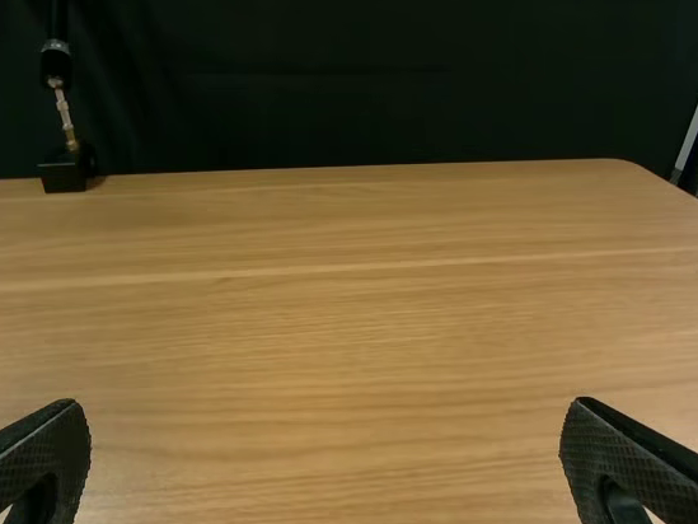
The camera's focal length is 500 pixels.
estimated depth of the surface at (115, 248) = 0.44 m
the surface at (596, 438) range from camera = 0.09 m
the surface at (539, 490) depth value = 0.26 m
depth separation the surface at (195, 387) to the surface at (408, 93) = 0.38 m
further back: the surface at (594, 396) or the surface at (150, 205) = the surface at (150, 205)
